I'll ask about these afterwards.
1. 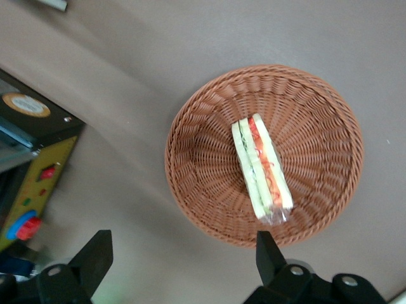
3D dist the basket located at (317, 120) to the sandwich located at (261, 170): 14 centimeters
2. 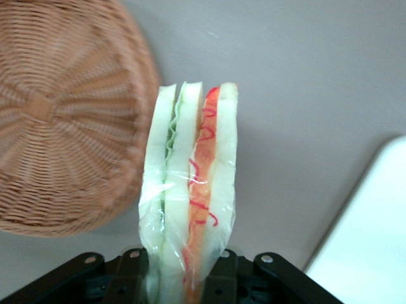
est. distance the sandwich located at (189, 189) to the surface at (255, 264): 5 centimeters
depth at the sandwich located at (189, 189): 12 centimeters
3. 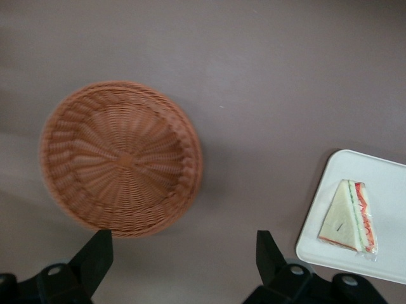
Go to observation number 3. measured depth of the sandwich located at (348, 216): 47 centimeters
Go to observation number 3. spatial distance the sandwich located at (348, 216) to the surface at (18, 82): 68 centimeters
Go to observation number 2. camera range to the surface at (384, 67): 28 centimeters
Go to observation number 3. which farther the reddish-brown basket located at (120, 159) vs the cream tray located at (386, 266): The cream tray
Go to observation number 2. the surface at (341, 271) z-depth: 35 centimeters
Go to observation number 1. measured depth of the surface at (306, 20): 35 centimeters
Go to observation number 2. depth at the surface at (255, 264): 11 centimeters
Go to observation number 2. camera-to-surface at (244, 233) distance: 34 centimeters
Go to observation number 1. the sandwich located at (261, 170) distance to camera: 33 centimeters
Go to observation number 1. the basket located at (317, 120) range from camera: 39 centimeters
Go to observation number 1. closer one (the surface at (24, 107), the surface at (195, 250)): The surface at (24, 107)
